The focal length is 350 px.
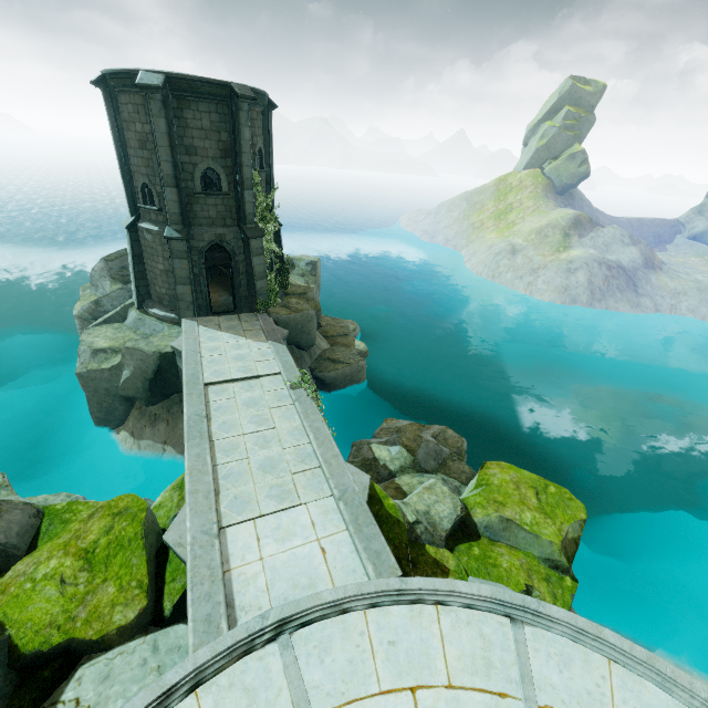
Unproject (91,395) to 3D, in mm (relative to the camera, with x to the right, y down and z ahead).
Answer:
(-12594, 1989, 16969)

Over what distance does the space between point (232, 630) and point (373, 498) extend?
5067mm

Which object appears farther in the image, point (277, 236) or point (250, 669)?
point (277, 236)

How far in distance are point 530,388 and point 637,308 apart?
686 inches

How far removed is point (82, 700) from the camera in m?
6.00

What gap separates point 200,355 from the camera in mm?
14508

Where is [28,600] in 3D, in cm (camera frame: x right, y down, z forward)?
(-632, 477, 686)

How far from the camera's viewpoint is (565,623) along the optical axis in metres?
6.97

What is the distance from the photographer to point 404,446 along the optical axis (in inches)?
595

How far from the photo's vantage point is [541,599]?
9961 millimetres

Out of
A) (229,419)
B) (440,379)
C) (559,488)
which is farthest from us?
(440,379)

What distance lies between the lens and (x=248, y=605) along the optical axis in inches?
276

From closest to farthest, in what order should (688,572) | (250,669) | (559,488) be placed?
(250,669) < (559,488) < (688,572)

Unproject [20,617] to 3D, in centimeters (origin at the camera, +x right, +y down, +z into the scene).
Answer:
(-621, 491, 659)

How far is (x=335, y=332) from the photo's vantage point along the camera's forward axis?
2627 centimetres

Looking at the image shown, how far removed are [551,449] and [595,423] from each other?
7207mm

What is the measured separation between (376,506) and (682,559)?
14759 mm

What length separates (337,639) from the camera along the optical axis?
6566 mm

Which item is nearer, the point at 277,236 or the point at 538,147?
the point at 277,236

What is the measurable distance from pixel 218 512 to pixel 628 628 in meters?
14.0

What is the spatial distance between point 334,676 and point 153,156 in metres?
18.4

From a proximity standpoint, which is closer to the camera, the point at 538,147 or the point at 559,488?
the point at 559,488

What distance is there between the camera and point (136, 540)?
8.04m
